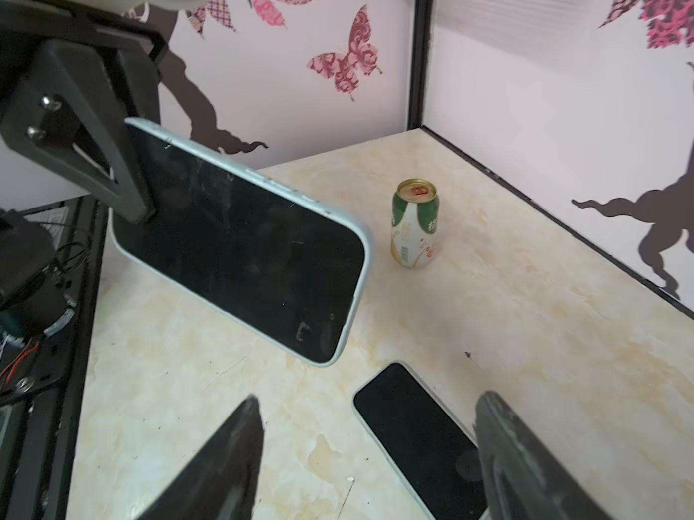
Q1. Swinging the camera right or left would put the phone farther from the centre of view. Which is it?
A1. Right.

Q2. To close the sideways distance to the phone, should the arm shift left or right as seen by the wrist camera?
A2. Left.

